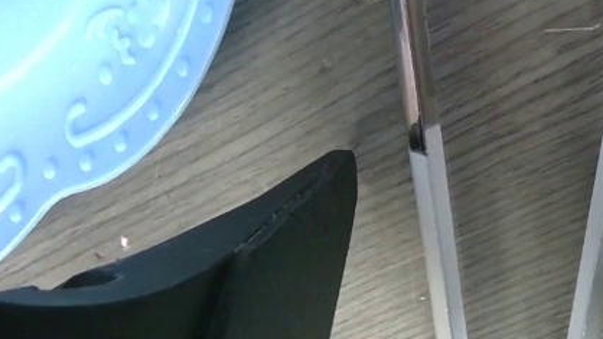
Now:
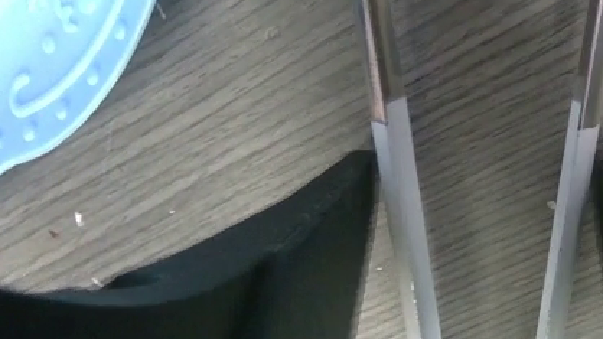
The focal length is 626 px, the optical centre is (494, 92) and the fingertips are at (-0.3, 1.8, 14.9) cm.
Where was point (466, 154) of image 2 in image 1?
[513, 189]
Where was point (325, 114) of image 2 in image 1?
[375, 146]
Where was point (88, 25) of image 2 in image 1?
[147, 58]
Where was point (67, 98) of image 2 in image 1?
[125, 131]
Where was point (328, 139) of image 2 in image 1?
[377, 170]
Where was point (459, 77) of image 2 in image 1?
[510, 113]
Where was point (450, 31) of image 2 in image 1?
[503, 68]
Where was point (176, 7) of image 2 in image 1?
[230, 39]
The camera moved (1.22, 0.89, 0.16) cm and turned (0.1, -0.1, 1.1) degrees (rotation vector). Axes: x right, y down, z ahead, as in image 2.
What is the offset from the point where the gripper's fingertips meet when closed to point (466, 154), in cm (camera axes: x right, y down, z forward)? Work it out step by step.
Match in image 1: (513, 189)
Lens distortion: small
Corrected for the turn = (513, 189) rotated by (-0.1, 0.1, -1.1) degrees = (516, 190)
Disparity in x = 516 - 466 = 50 px
Pixels from centre = 516 - 494 = 22 px
Depth = (focal length * move right - pixels from centre * move ahead) / disparity = (626 * 1.22 - 22 * 0.16) / 50 = (763.72 - 3.52) / 50 = 760.2 / 50 = 15.2 cm
Right of the camera = (x - centre x) * depth / focal length = (466 - 494) * 15.2 / 626 = -0.7 cm
Down from the camera = (y - centre y) * depth / focal length = (154 - 92) * 15.2 / 626 = 1.5 cm
Offset = (right, down, depth) - fingertips = (-0.7, 1.5, 15.2) - (-0.3, 1.8, 14.9) = (-0.4, -0.3, 0.3) cm
Between the fingers? yes
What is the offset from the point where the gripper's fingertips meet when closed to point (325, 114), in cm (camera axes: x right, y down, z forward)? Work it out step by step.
Match in image 1: (375, 146)
Lens distortion: small
Corrected for the turn = (375, 146) rotated by (-0.1, 0.1, -1.1) degrees = (377, 149)
Disparity in x = 377 - 325 = 52 px
Pixels from centre = 377 - 494 = -117 px
Depth = (focal length * move right - pixels from centre * move ahead) / disparity = (626 * 1.22 - (-117) * 0.16) / 52 = (763.72 - (-18.72)) / 52 = 782.44 / 52 = 15.0 cm
Right of the camera = (x - centre x) * depth / focal length = (325 - 494) * 15.0 / 626 = -4.0 cm
Down from the camera = (y - centre y) * depth / focal length = (114 - 92) * 15.0 / 626 = 0.5 cm
Offset = (right, down, depth) - fingertips = (-4.0, 0.5, 15.0) - (-0.3, 1.8, 14.9) = (-3.7, -1.3, 0.1) cm
Between the fingers? maybe
